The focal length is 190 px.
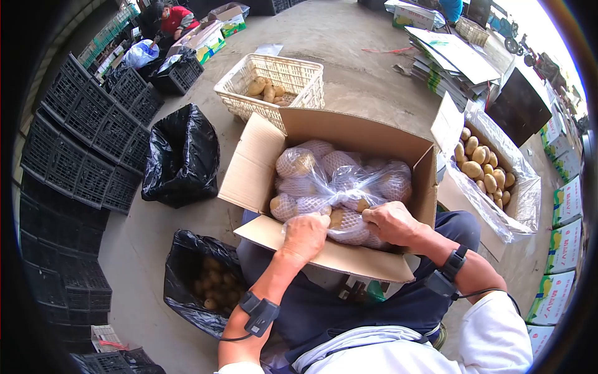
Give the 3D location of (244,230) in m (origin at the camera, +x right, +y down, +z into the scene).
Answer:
(-0.137, 0.117, 0.429)

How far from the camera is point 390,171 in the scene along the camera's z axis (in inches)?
19.03

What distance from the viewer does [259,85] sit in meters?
0.95

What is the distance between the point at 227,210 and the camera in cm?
90.8

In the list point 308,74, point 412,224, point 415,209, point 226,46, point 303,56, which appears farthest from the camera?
point 226,46

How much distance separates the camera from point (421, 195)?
43.6 cm

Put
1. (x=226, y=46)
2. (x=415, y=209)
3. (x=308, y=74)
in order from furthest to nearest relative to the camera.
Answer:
(x=226, y=46) → (x=308, y=74) → (x=415, y=209)

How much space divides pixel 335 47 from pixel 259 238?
4.544ft

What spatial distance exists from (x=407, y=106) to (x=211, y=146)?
1152 mm

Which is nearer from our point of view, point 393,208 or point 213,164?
point 393,208

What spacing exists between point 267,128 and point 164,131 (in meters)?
0.73

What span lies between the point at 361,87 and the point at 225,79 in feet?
2.60

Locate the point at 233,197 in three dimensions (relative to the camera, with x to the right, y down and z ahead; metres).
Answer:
(-0.180, 0.043, 0.474)

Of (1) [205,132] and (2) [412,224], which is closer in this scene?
(2) [412,224]

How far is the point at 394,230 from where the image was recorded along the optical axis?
33.5 centimetres

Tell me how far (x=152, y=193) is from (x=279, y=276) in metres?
0.77

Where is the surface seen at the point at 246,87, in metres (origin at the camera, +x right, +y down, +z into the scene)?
(-0.338, -0.560, 1.021)

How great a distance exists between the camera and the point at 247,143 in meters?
0.51

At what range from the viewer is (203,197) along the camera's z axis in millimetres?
918

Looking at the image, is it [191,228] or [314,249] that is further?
[191,228]

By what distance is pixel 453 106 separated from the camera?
20.58 inches

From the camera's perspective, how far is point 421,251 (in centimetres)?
29.9

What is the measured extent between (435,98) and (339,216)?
110.1 cm
